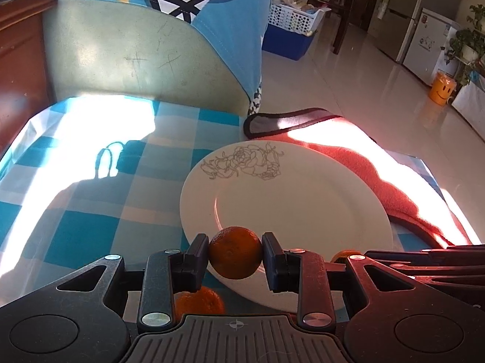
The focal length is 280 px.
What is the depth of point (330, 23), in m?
2.80
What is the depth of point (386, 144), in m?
1.10
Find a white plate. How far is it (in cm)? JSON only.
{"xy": [285, 189], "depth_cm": 27.7}
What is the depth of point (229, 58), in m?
0.33
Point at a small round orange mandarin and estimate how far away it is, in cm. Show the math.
Pixel: (236, 253)
Edges: (235, 226), (235, 279)
Apparent size = 279 - 226 = 53 px
Physical size ≈ 2.7 cm
Depth = focal length × physical size / apparent size = 280 × 2.7 / 53 = 14.3 cm
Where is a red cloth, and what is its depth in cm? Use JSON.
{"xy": [410, 200], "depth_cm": 26.3}
